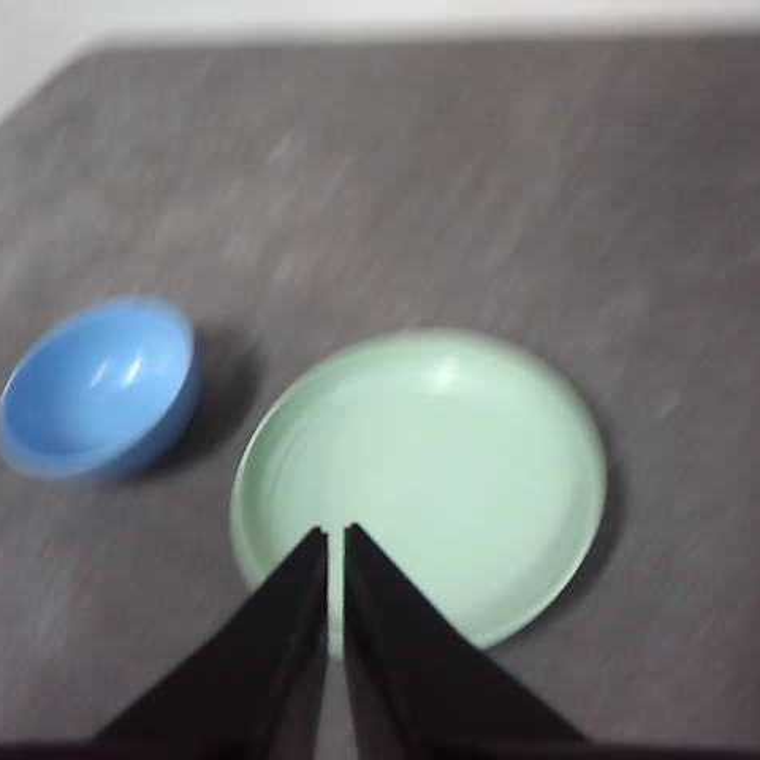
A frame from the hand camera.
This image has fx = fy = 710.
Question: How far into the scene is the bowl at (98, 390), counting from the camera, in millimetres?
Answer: 514 millimetres

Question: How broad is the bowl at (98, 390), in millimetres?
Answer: 135 millimetres

